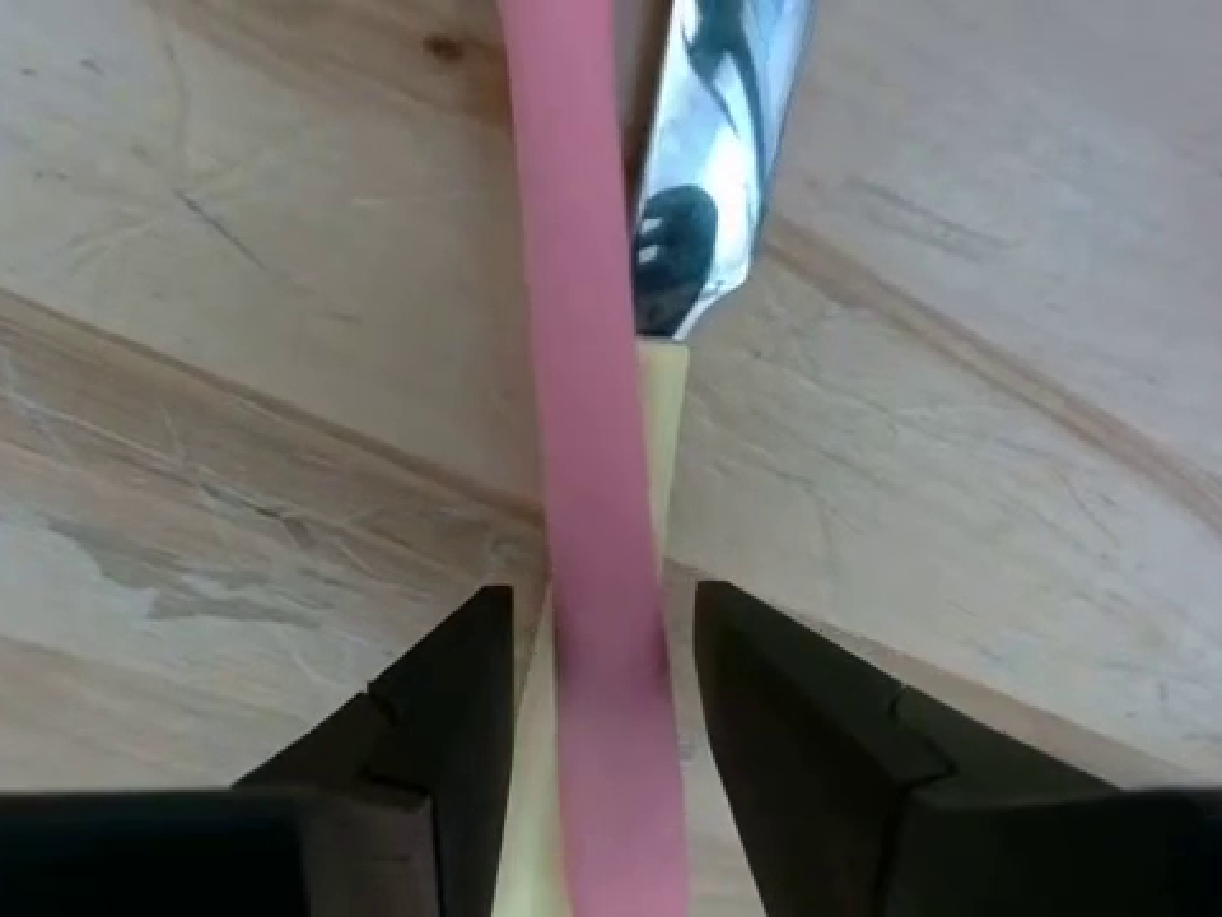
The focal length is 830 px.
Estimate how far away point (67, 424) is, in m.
0.10
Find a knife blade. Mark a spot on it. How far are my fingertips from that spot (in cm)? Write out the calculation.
Where the fingertips would meet: pixel (597, 611), depth ≈ 11.0 cm
Knife blade: pixel (721, 128), depth ≈ 8.9 cm
Forward = object depth - fingertip depth = 8.9 - 11.0 = -2.1 cm
Right of the fingertips ≈ 1.2 cm
Down from the fingertips ≈ -5.6 cm
Distance = √(forward² + right² + down²) = √((-2.1)² + 1.2² + (-5.6)²) = 6.1 cm
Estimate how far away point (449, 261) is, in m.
0.09
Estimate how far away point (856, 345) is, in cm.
10.5
